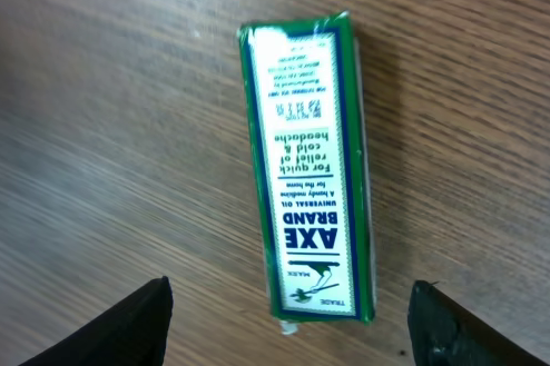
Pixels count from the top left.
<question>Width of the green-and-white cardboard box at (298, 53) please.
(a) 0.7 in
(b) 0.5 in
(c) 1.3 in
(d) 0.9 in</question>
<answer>c</answer>
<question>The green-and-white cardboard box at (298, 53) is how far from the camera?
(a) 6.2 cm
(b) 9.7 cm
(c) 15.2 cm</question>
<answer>b</answer>
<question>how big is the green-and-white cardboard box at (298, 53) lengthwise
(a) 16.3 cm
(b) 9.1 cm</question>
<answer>b</answer>
